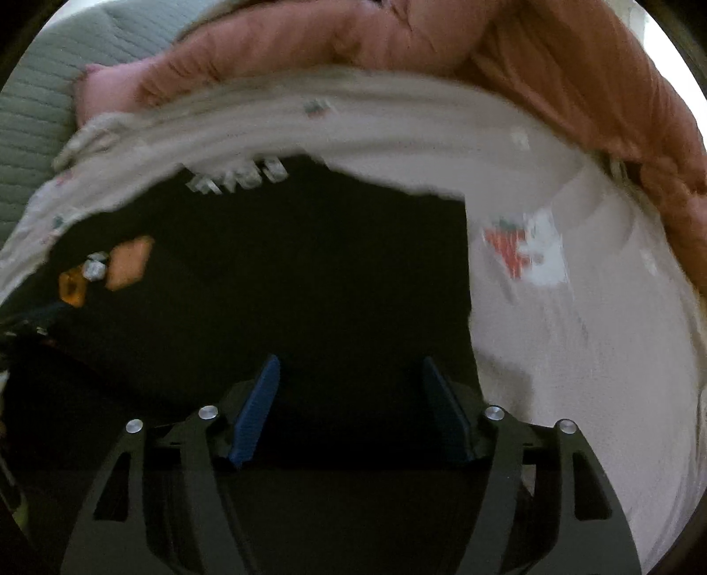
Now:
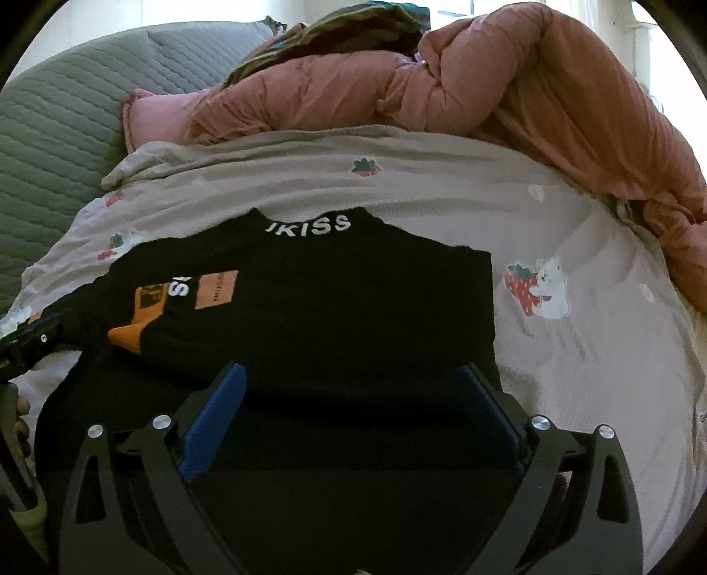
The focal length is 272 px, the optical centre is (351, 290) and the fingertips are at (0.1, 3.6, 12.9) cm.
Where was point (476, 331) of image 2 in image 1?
[449, 301]
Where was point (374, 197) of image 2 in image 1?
[322, 140]
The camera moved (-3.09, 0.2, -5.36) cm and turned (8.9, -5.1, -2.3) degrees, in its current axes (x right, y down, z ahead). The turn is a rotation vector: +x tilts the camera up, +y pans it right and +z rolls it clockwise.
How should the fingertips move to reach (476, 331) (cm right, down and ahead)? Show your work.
In image 1: (449, 301)
Lens distortion: too large to triangulate
Estimated depth ≈ 19.1 cm
Right of the camera ≈ 9.6 cm
Down from the camera ≈ 3.1 cm
Offset = (right, down, depth) - fingertips = (9.6, 3.1, 19.1) - (0.1, 3.6, 12.9) = (9.5, -0.5, 6.2) cm
Between the fingers? no
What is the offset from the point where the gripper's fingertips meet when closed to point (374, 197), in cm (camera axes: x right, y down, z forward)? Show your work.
In image 1: (322, 140)
Lens distortion: too large to triangulate
Estimated depth ≈ 32.9 cm
Right of the camera ≈ 3.0 cm
Down from the camera ≈ -11.9 cm
Offset = (right, down, depth) - fingertips = (3.0, -11.9, 32.9) - (0.1, 3.6, 12.9) = (2.9, -15.5, 20.0) cm
Between the fingers? no
